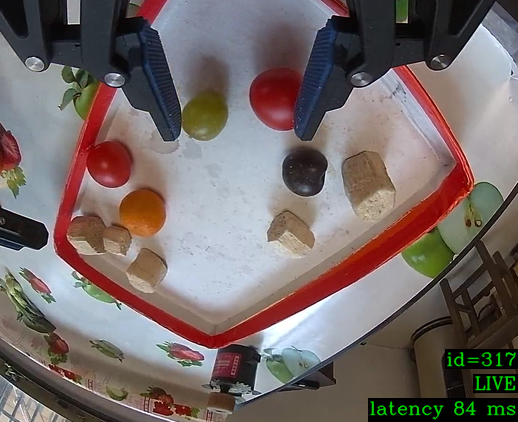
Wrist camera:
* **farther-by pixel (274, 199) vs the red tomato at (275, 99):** 2.6 inches
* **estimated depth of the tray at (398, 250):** 6.7 inches
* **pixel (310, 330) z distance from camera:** 11.2 inches
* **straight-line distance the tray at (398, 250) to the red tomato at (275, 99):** 4.8 inches
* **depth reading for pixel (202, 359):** 15.3 inches
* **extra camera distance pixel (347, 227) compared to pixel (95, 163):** 1.4 inches
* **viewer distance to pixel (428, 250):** 7.4 inches
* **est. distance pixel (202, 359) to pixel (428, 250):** 14.0 inches
